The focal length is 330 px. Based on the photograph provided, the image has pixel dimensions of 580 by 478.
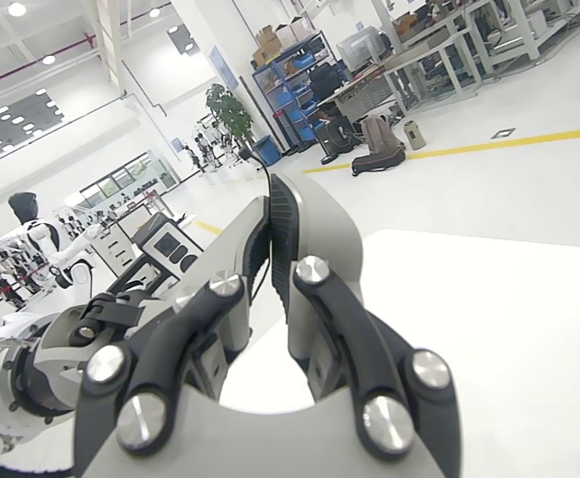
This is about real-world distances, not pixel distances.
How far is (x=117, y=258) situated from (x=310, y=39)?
4212 millimetres

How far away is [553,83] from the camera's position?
2658 mm

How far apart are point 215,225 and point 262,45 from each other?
2.934m

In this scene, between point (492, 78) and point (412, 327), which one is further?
point (492, 78)

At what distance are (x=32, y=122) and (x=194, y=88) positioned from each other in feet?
11.360

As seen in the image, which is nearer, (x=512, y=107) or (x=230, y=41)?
(x=512, y=107)

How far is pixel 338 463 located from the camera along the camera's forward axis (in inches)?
2.40

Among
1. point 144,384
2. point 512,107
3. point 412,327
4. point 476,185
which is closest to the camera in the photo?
point 144,384

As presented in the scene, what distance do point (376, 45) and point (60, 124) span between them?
6.526 meters

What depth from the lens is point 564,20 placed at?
327.3 centimetres

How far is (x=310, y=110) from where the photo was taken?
16.204 ft

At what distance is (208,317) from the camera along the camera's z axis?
83mm

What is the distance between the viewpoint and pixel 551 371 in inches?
15.22

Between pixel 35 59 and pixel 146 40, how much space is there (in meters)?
2.382

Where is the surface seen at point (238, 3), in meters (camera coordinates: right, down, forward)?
(-0.824, -3.781, 4.593)

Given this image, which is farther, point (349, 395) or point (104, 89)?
point (104, 89)

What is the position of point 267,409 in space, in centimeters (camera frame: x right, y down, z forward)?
(-3.8, 25.7, 54.1)

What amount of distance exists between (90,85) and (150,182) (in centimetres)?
259.5

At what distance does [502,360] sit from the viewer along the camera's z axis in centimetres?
42.1

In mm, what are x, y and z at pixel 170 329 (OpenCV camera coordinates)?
(-29, 21, 78)

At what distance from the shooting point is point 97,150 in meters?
6.518

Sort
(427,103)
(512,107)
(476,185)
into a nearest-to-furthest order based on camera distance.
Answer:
1. (476,185)
2. (512,107)
3. (427,103)

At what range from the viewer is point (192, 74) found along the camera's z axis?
672.8 centimetres
